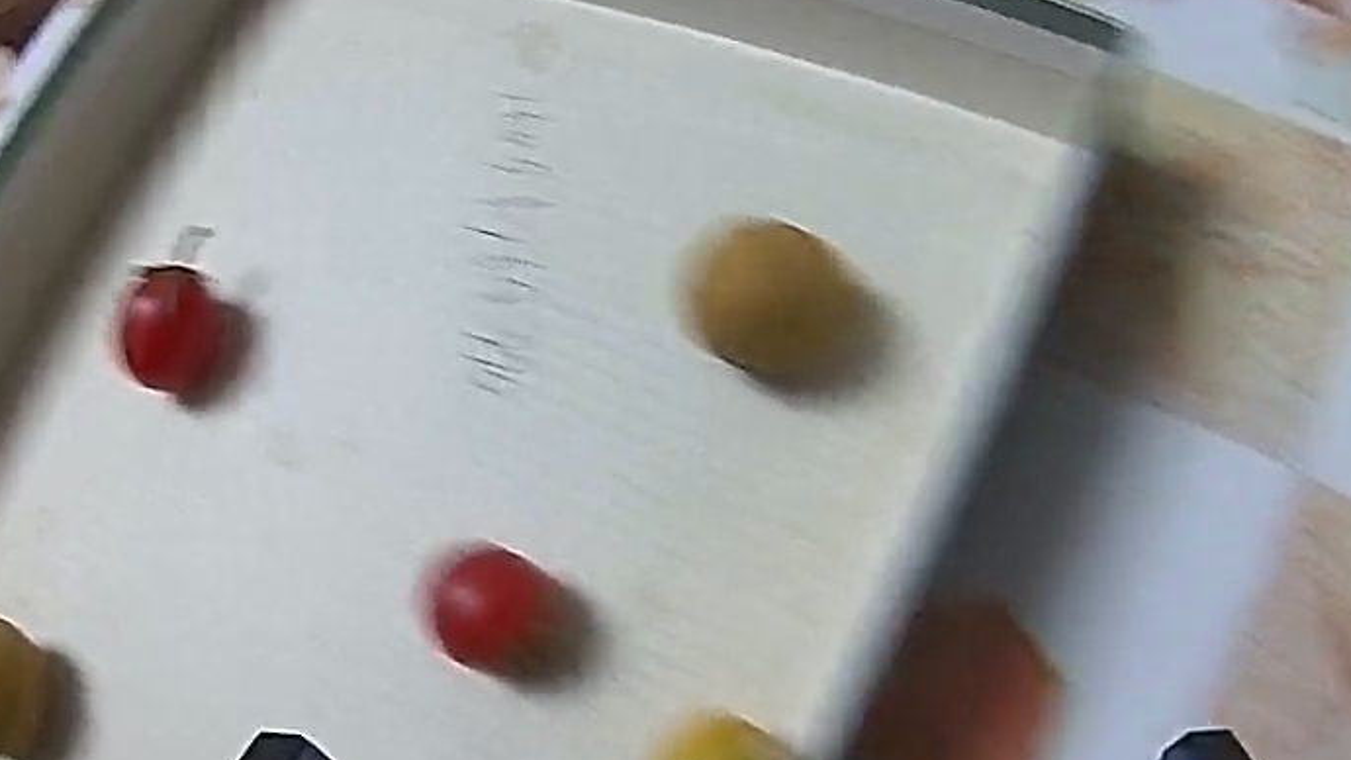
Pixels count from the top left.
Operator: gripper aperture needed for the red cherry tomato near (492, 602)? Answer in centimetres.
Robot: 2.0 centimetres.
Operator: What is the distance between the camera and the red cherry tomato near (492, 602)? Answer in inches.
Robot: 7.0 inches.
